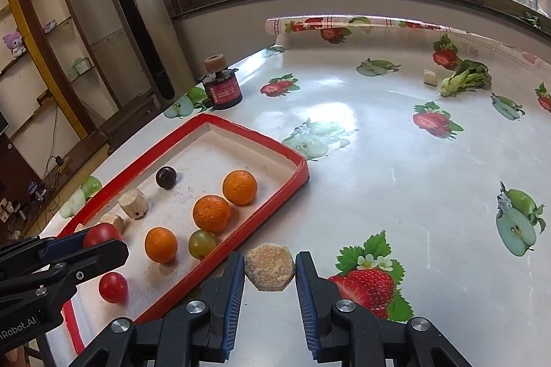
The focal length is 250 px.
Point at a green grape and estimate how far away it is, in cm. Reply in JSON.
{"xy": [202, 244], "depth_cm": 21.4}
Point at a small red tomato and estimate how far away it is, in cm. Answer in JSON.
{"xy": [113, 287], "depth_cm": 19.6}
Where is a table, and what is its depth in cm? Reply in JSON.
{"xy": [405, 178], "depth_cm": 23.4}
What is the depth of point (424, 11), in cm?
77.0
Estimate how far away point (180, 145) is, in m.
0.351
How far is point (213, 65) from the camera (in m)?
0.360
